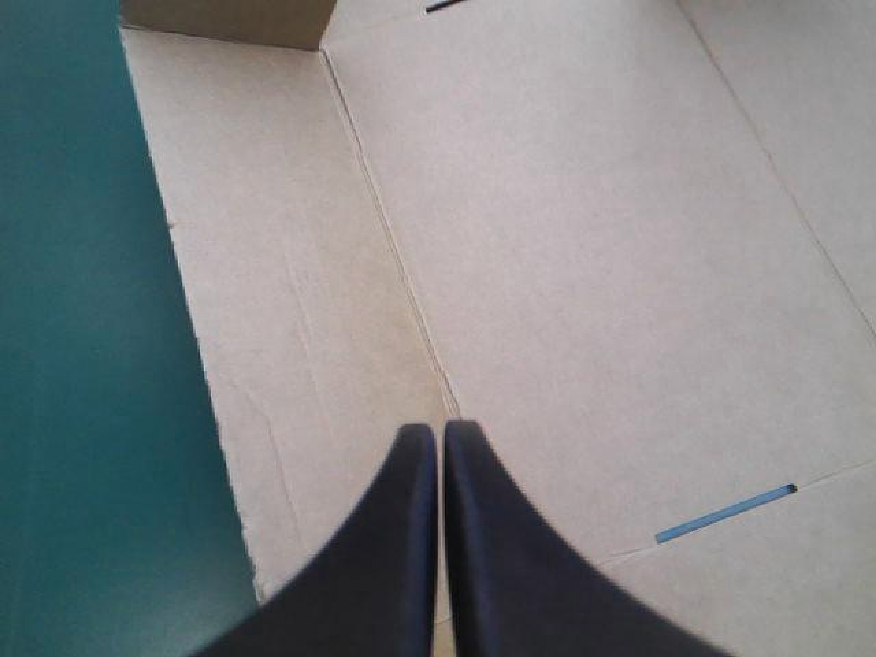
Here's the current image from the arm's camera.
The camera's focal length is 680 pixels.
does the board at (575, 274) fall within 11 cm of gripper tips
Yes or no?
no
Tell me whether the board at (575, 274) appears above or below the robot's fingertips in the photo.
above
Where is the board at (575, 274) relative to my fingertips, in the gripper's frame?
right by 6.6 cm, down by 2.9 cm and forward by 19.1 cm
